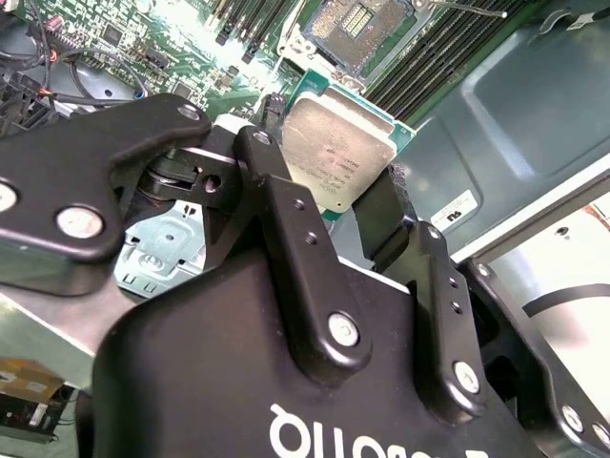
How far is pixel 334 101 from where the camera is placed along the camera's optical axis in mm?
139

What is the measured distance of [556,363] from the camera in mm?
100

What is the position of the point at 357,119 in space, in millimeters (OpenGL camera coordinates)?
(21, 40, -141)

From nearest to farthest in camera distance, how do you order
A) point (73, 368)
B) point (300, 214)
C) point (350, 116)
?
point (73, 368)
point (300, 214)
point (350, 116)

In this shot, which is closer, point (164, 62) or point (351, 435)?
point (351, 435)

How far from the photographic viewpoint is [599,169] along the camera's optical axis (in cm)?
16.1

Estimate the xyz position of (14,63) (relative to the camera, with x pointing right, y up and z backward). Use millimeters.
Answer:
(-207, 118, -269)

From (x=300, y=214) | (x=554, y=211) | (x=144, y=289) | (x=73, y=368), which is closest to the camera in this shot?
(x=73, y=368)

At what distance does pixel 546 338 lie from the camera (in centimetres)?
32.5

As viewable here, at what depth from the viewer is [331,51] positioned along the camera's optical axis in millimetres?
268

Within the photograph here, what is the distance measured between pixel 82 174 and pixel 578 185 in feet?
0.624

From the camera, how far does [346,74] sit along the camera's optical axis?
27.9 centimetres

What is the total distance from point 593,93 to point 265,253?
0.683 ft

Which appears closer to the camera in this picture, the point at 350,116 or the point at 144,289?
the point at 350,116

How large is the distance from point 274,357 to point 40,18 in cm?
30.7

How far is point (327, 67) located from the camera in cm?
27.3

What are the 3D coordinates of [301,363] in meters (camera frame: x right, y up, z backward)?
(0.000, -0.023, -0.065)

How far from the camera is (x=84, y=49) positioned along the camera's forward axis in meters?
0.265

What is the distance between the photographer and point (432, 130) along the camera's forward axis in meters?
0.289

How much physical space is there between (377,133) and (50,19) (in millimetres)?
257

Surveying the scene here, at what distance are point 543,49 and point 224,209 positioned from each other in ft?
0.788

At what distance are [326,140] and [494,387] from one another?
97 mm

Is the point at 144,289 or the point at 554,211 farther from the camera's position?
the point at 144,289
